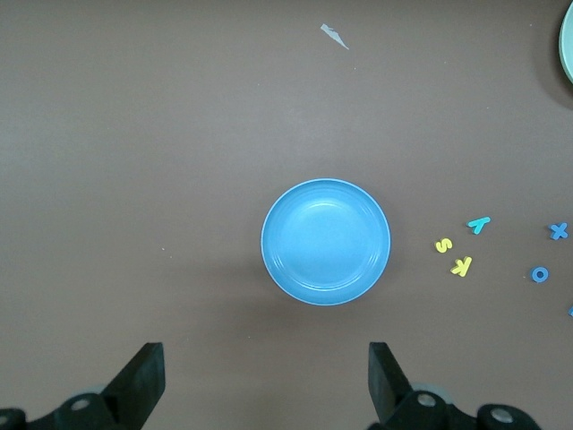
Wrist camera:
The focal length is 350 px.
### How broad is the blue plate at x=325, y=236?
19.6cm.

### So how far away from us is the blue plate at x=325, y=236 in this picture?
54.9cm.

